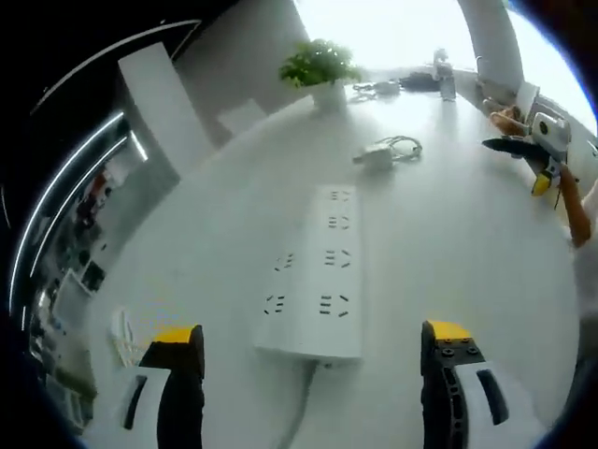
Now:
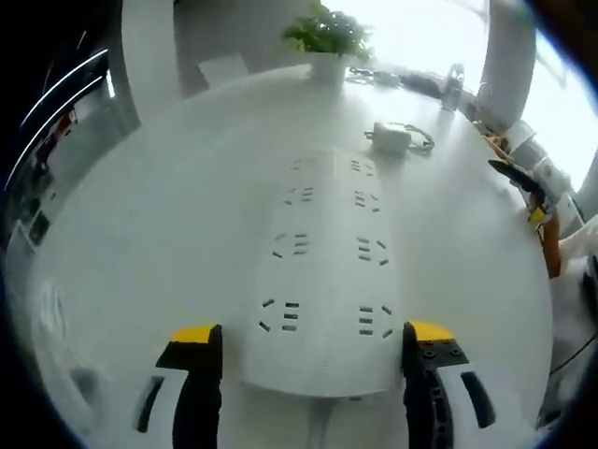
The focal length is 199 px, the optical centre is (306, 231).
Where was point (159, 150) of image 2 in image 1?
[202, 203]
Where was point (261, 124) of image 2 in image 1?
[280, 168]
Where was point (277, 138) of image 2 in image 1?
[295, 179]
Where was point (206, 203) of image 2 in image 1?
[247, 240]
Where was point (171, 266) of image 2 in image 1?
[226, 287]
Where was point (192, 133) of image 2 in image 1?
[226, 185]
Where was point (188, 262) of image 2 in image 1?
[238, 283]
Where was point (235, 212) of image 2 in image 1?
[269, 244]
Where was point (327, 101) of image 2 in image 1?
[333, 131]
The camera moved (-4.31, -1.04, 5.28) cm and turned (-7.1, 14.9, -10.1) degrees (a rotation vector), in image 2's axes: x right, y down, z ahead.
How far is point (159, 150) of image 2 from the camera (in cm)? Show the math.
Match in image 1: (202, 203)
Lens distortion: too large to triangulate
Depth ≈ 26.7 cm
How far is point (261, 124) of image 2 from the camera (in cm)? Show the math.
Match in image 1: (280, 168)
Lens distortion: too large to triangulate
Depth ≈ 28.4 cm
